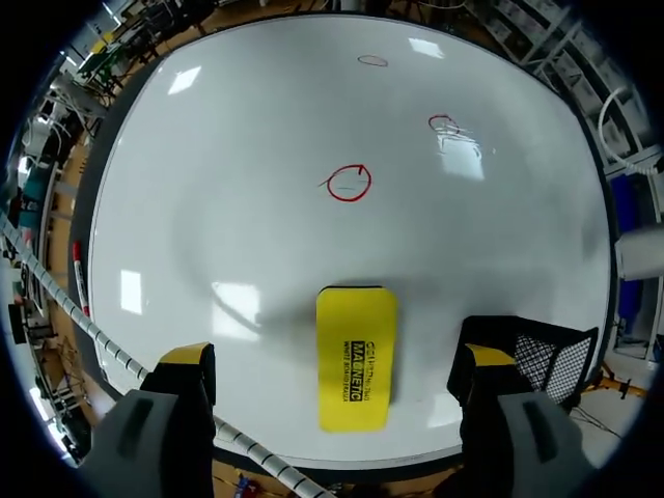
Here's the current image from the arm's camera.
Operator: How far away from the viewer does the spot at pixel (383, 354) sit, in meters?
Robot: Approximately 0.125 meters.
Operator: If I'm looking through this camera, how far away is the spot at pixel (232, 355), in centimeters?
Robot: Approximately 15.0 centimeters.
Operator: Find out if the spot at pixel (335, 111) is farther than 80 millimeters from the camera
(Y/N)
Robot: Y.
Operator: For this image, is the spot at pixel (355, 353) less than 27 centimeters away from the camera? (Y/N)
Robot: Y.
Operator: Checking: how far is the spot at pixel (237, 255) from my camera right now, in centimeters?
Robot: Approximately 15.6 centimeters.
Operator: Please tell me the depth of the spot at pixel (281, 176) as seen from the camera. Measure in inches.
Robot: Approximately 6.3 inches.
